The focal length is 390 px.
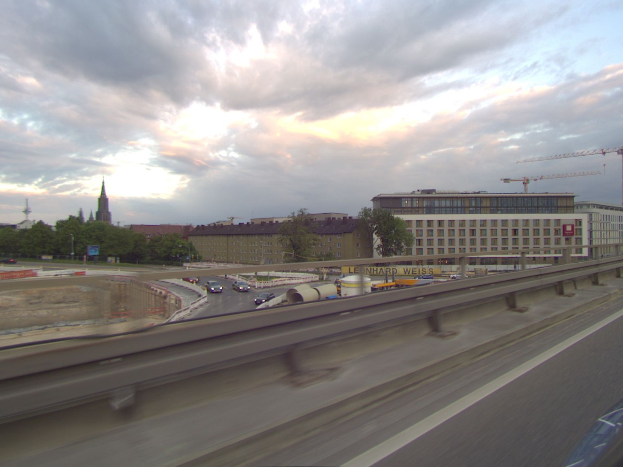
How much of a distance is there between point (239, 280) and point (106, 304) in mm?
26476

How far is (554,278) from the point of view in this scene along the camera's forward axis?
7579 millimetres

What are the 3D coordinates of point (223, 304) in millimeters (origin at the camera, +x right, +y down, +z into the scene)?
(-12268, 9584, 53638)

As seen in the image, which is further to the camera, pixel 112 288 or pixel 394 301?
pixel 112 288

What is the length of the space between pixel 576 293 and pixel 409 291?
60886 millimetres

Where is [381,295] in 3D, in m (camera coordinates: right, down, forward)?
(11.42, 9.65, 63.49)

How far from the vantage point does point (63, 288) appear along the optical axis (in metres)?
72.9

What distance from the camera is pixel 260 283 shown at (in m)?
70.1

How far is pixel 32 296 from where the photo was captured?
227 feet

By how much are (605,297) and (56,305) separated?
272ft

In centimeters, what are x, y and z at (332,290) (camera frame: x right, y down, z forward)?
(310, 839, 5910)

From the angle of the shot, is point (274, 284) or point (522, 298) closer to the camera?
point (522, 298)

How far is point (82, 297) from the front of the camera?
73.8 meters

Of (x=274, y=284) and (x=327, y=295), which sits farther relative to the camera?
(x=274, y=284)

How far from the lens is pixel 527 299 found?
7196 millimetres

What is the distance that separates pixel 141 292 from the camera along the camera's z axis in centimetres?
6914

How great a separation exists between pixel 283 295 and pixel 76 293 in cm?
4468

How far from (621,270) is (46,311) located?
80.7m

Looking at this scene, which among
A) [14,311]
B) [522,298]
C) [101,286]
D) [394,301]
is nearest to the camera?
[522,298]

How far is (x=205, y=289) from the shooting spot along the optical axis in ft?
191

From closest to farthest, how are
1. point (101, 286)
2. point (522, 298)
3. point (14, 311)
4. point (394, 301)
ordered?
point (522, 298), point (394, 301), point (14, 311), point (101, 286)

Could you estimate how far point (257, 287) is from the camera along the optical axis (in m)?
69.9

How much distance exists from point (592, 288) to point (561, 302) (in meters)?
2.56
